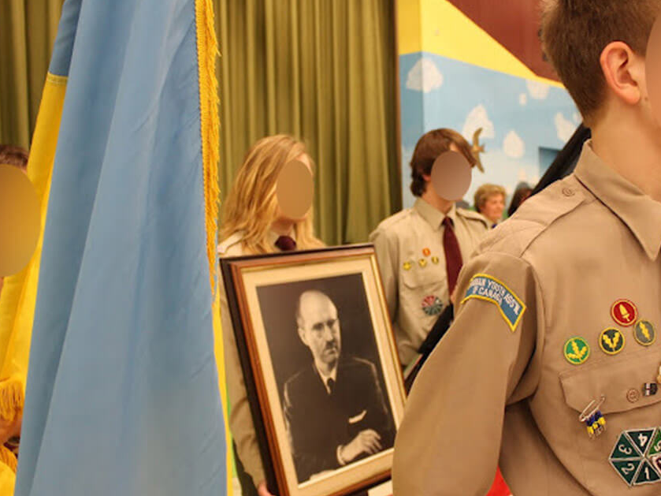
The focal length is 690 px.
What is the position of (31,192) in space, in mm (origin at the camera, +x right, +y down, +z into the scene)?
(-477, -89, 1135)

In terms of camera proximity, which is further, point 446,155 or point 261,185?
point 446,155

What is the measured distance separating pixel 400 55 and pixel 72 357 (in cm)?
535

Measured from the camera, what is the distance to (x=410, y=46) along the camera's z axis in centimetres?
580

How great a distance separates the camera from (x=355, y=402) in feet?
6.01

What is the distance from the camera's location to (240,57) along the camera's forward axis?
4.82 m

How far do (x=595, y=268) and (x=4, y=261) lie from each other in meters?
0.89

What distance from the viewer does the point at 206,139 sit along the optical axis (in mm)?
1027

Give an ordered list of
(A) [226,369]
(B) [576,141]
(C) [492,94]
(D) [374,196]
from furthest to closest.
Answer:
(C) [492,94] → (D) [374,196] → (A) [226,369] → (B) [576,141]

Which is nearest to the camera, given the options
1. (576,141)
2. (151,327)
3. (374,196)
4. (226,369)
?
(151,327)

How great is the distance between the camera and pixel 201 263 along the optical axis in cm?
95

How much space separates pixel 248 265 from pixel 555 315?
3.00ft

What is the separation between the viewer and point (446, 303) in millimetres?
2941

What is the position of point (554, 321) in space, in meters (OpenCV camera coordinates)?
(0.31, 0.10, 0.95)

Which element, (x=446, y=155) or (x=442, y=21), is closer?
(x=446, y=155)

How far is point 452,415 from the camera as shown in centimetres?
94

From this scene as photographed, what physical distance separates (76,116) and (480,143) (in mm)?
5913

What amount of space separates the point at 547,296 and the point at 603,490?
0.27 metres

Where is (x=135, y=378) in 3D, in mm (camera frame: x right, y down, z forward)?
(-249, 166, 898)

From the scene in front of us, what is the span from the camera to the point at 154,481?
89cm

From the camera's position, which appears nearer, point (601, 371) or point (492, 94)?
point (601, 371)

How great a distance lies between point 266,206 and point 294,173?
135 millimetres

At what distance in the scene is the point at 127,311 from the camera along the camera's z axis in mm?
906
